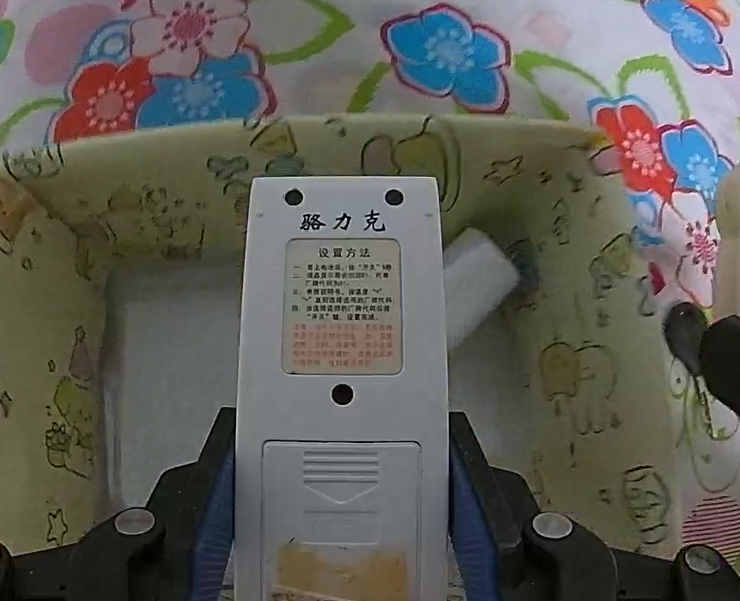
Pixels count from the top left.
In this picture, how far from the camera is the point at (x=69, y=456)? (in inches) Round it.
About 6 inches from the camera.
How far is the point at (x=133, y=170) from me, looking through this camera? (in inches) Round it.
5 inches from the camera.
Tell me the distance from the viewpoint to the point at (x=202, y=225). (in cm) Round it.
Approximately 17 centimetres.
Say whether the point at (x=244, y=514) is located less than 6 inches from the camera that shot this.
yes
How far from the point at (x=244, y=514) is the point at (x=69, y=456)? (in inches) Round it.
Roughly 4 inches in a straight line.
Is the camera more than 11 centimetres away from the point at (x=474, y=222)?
yes
